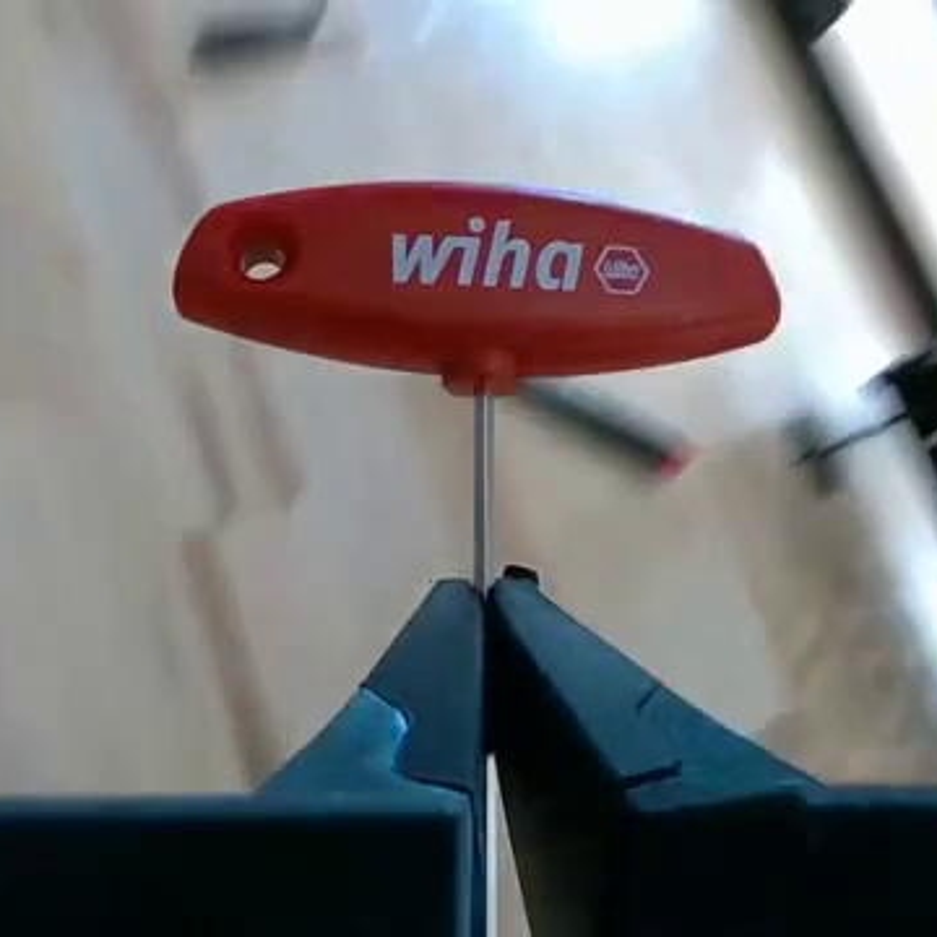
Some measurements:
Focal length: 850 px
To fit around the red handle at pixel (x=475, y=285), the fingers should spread 0.026 meters.
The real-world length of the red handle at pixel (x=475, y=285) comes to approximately 0.076 meters.
